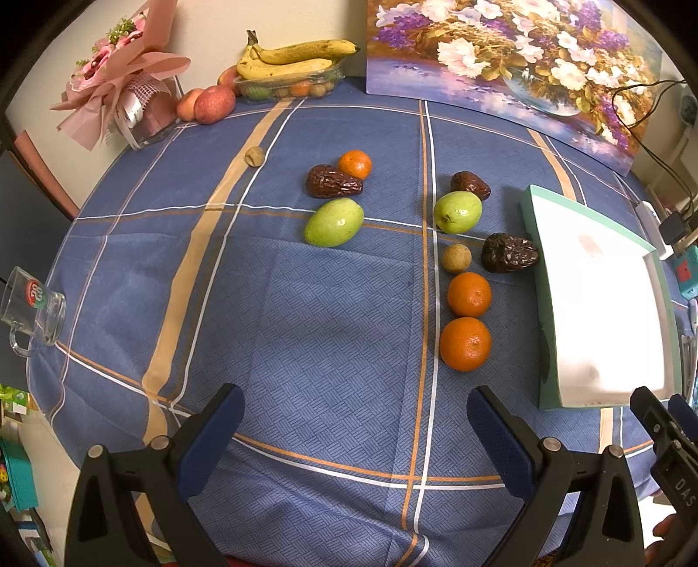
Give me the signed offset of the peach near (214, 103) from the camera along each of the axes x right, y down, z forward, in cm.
-22.8, -33.5, 30.0

